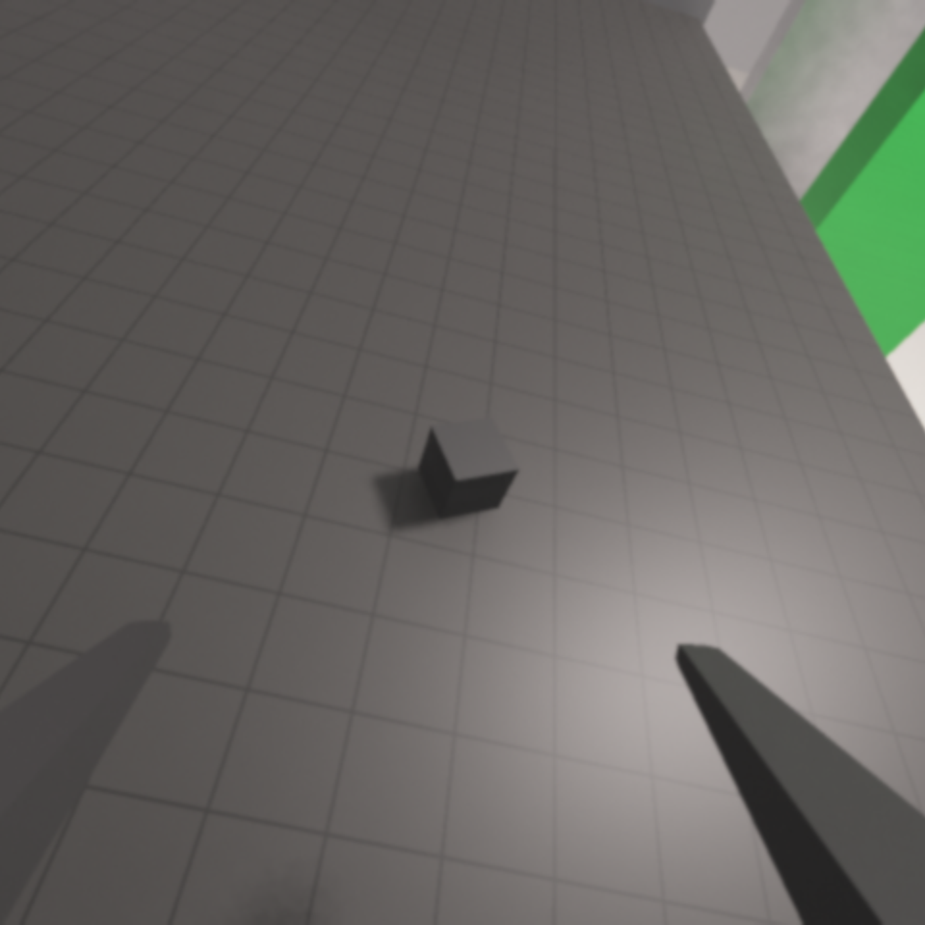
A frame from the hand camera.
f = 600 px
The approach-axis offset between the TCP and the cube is 0.111 m.
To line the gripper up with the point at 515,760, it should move 0.028 m to the right and 0.079 m down.
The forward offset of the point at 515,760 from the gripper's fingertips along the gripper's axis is 0.047 m.
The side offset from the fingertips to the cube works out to 0.014 m to the right.
